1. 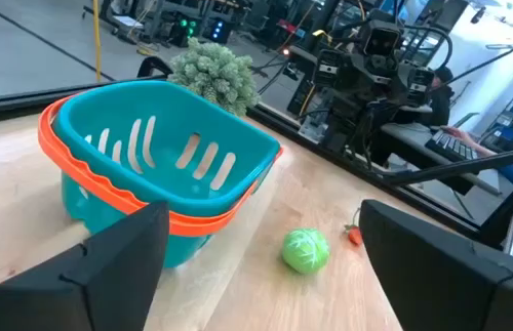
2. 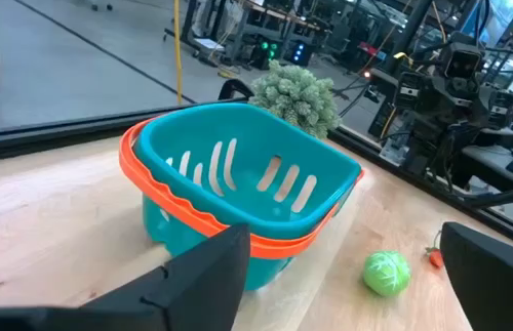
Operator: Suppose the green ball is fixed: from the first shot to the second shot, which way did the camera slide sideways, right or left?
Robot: left
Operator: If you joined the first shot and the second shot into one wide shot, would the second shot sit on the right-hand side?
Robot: no
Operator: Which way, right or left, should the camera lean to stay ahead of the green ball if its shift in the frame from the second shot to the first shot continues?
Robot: left
